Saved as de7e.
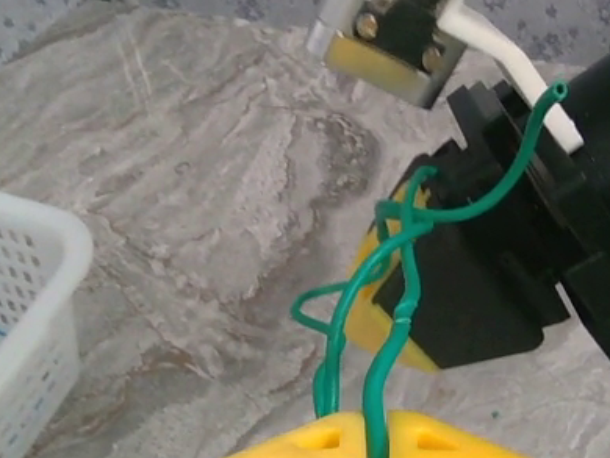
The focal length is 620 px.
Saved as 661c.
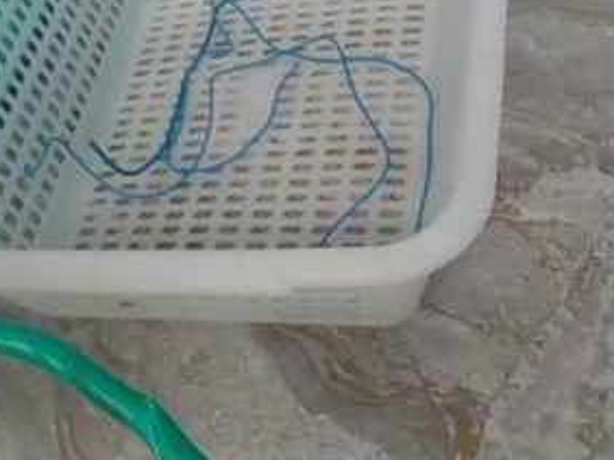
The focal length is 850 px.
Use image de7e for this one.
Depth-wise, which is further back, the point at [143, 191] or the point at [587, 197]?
The more distant is the point at [143, 191].
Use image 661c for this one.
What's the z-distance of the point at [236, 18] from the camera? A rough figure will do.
The depth is 512 millimetres.
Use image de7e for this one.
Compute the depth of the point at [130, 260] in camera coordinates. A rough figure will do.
It's about 445 millimetres away.
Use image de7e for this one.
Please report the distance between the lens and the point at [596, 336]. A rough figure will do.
The depth is 163 millimetres.
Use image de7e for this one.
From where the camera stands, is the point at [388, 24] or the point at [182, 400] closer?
The point at [388, 24] is nearer the lens.
